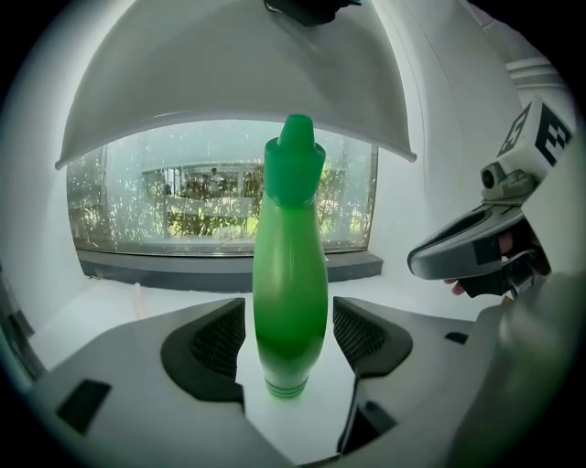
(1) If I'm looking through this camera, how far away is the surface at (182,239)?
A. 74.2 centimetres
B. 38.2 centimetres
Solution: B
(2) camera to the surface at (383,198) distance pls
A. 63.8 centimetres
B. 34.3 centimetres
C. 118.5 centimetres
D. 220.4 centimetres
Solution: B
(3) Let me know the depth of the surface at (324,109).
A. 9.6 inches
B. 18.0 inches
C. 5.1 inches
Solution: C
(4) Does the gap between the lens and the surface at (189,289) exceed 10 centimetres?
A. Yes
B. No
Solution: A
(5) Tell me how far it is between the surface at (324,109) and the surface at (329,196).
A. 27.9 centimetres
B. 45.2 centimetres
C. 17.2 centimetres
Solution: A
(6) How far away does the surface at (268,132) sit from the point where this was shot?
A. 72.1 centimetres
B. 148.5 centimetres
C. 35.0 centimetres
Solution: C
